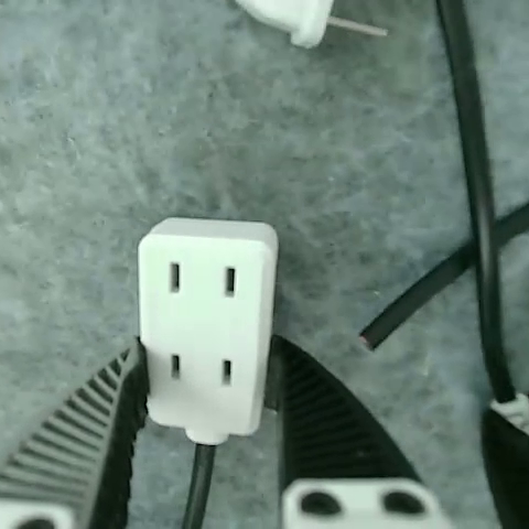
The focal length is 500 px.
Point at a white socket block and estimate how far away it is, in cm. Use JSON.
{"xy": [208, 320], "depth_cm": 10.9}
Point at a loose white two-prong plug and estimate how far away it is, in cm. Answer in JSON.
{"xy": [291, 17], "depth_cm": 10.3}
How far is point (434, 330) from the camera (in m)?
0.137
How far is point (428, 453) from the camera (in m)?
0.148
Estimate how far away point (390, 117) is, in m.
0.121
